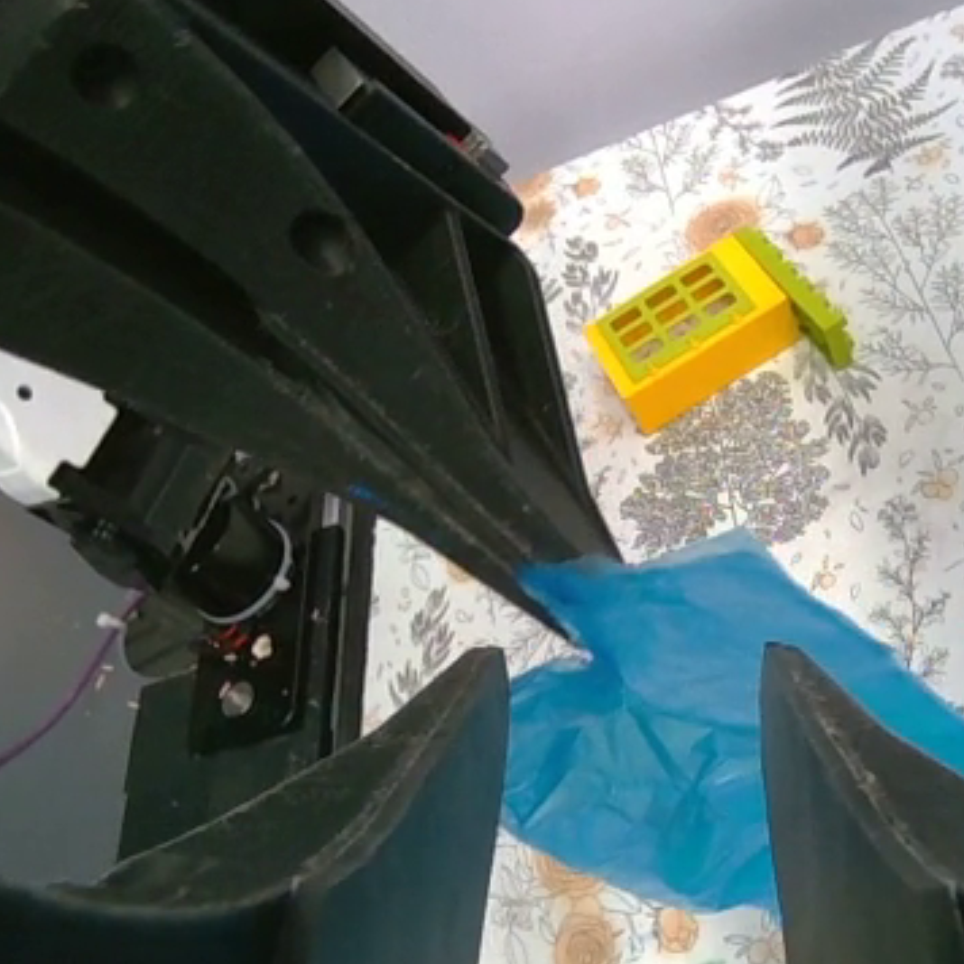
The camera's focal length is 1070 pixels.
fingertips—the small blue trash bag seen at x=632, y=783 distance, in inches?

1.6 inches

